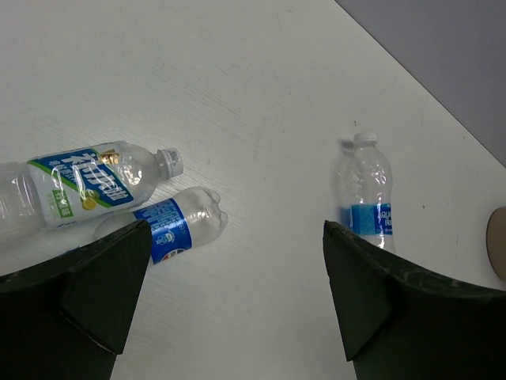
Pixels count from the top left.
- How much further along its pointing direction must the tool tip go to reach the level of the green-and-blue-label bottle near (79,178)?
a. 8.9 centimetres
b. 5.5 centimetres
- a.
- Horizontal alignment with the blue-label bottle near (170,226) requires moving which way, left or right?
a. right
b. left
- b.
- For alignment with the green-and-blue-label bottle near (79,178), what lateral step should the arm take?
a. left: 13.5 centimetres
b. right: 13.5 centimetres
- a.
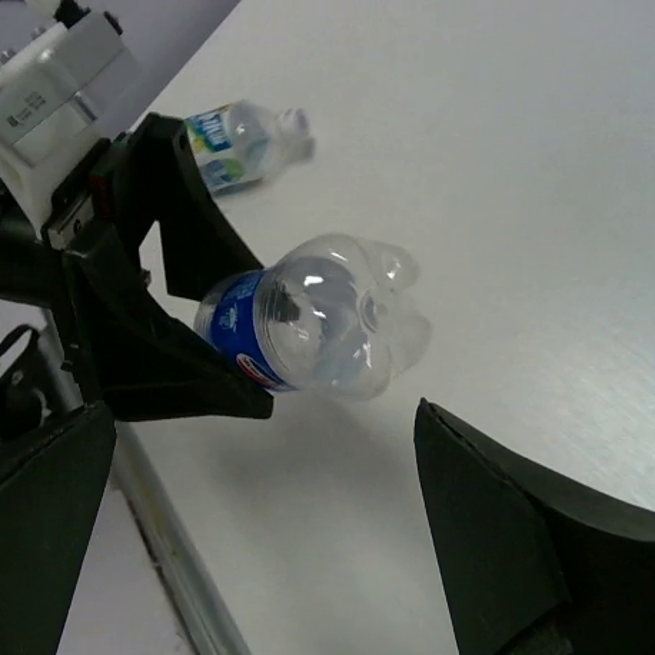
- How much further along its pointing direction must the tool tip go to reach the level of the held bottle?
a. 10.4 centimetres
b. 21.6 centimetres
c. 2.4 centimetres
d. 5.0 centimetres
- d.
- Horizontal alignment with the held bottle requires moving which way, left or right?
a. left
b. right
- b.
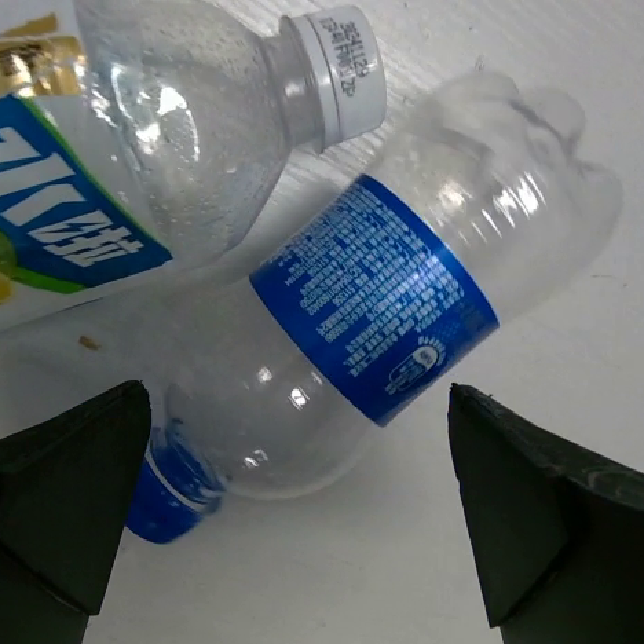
- How much further along its pointing direction must the tool tip go to reach the level of the tiny brown crumb near (90,341)?
a. 5.3 centimetres
b. 10.7 centimetres
c. 2.6 centimetres
d. 21.8 centimetres
- c.
- Horizontal alignment with the tiny brown crumb near (90,341) requires moving which way, left or right?
a. left
b. right
- a.
